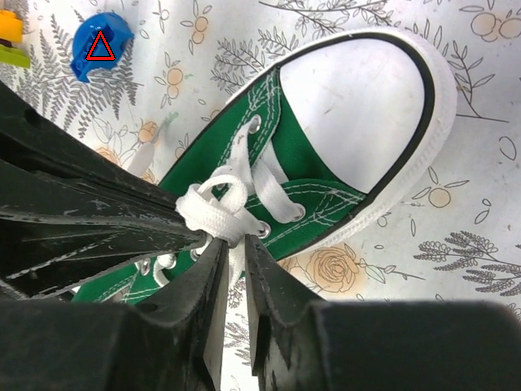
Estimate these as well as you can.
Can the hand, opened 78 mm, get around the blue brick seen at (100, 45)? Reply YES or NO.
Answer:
YES.
